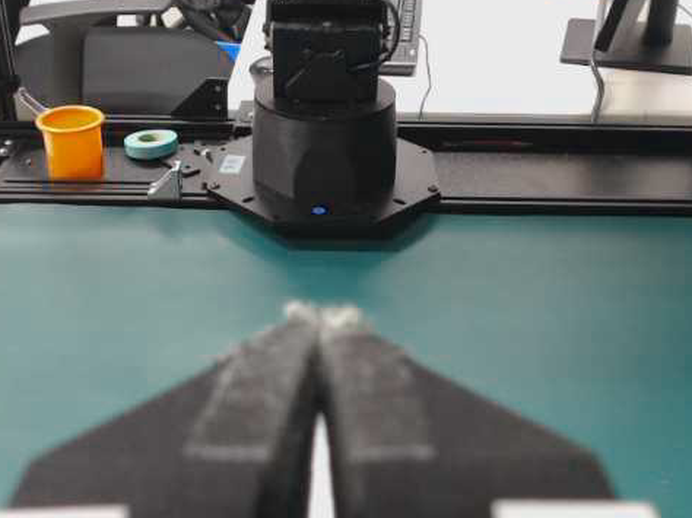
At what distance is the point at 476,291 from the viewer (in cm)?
61.1

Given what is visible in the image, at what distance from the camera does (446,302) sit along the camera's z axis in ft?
1.96

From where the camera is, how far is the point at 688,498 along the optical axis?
0.45m

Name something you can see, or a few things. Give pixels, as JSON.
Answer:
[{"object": "orange cup", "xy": [69, 139]}, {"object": "tape roll", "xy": [152, 143]}]

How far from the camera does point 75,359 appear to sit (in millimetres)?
540

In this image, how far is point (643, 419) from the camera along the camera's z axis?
50.3 centimetres

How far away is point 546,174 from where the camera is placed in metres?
0.75

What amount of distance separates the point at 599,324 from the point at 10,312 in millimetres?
361

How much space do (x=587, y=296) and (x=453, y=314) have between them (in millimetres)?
91

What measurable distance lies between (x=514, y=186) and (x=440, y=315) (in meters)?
0.19

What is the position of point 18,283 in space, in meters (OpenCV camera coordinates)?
(-0.212, 0.016, 0.609)

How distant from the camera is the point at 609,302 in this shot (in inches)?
23.75

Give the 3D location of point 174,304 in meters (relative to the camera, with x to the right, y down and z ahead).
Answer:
(-0.107, 0.028, 0.592)

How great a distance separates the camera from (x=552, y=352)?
1.818 feet
